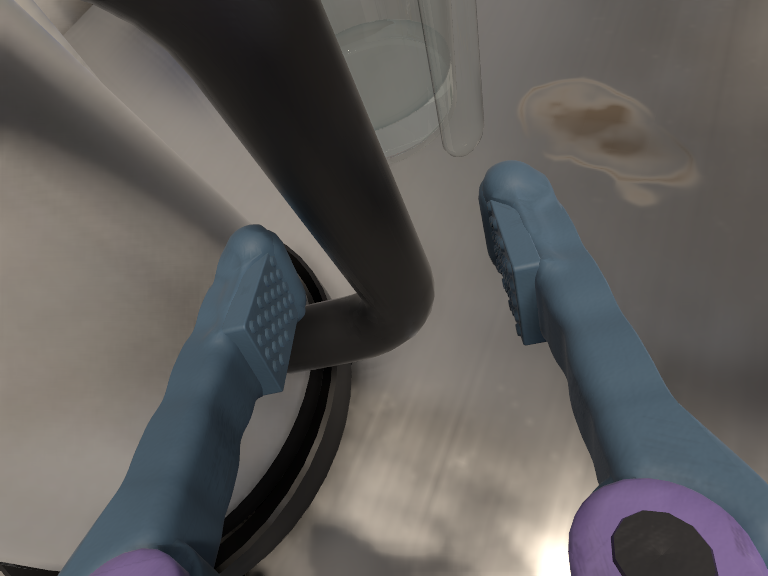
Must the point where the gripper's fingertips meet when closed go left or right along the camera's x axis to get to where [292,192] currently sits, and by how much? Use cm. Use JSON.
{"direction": "left", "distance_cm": 1.8}

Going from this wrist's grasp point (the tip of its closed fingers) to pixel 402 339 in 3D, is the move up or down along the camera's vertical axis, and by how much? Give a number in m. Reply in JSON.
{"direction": "down", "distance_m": 0.028}

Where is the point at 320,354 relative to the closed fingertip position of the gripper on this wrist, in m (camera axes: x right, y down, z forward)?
(-0.022, 0.034, 0.035)

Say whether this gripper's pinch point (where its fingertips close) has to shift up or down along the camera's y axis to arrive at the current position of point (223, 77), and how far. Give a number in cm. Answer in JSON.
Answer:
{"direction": "up", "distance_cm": 1.9}

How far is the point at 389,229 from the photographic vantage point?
11.1 centimetres

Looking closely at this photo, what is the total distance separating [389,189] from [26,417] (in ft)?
0.312

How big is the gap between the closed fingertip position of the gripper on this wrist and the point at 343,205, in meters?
0.038

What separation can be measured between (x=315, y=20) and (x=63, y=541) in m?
0.157

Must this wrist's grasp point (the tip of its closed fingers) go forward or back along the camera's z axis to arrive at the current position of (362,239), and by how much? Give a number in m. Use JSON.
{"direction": "back", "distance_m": 0.026}

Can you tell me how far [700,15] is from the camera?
28.9cm

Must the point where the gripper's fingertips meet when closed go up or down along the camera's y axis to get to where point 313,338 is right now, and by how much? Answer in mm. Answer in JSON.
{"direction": "down", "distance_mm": 29}

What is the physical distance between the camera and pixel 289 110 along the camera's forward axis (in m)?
0.078

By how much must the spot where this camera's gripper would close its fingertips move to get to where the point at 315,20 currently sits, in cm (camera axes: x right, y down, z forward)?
(-1.1, -2.8, -6.1)

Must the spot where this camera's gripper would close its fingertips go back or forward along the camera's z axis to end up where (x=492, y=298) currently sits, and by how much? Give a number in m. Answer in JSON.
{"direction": "forward", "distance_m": 0.098}

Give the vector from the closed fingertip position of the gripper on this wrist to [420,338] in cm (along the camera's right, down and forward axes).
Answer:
(1.6, 3.5, 9.7)

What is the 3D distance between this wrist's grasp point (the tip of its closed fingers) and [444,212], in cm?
13.6

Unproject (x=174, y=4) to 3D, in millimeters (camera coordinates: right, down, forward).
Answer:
(-27, -36, 63)

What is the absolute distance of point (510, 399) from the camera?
0.209 m

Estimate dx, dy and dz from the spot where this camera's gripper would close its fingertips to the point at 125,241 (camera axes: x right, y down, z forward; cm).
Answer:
(-6.4, 0.0, -1.3)

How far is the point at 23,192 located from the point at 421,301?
95mm
